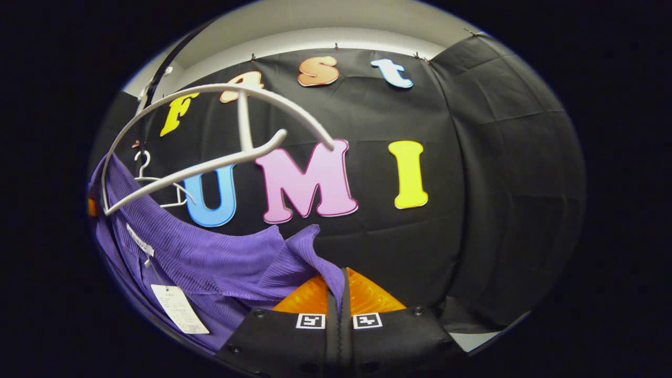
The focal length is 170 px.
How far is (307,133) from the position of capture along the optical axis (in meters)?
0.578

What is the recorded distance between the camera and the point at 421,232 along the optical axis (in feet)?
2.026

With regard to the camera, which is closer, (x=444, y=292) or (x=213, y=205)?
(x=213, y=205)

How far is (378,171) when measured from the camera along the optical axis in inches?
23.69

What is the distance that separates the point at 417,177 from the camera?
24.39 inches

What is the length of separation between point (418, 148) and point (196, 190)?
955 mm

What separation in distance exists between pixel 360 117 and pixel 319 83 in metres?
0.272

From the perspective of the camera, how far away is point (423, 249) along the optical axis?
0.619 metres

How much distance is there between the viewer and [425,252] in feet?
2.036

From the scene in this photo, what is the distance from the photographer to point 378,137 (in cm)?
60.6

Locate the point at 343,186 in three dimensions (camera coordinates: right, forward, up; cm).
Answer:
(2.2, 58.5, 2.9)

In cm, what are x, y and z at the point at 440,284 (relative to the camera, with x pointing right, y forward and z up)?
(55.0, 64.1, -55.2)

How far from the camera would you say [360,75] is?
60.8cm

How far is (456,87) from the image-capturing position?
56.7 centimetres

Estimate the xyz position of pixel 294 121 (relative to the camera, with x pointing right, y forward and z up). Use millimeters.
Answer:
(-163, 576, 315)

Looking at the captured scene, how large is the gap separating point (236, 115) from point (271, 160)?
314 millimetres

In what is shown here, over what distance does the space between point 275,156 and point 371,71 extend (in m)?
0.673

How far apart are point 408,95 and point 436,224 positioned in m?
0.699

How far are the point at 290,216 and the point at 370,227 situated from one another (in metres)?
0.293
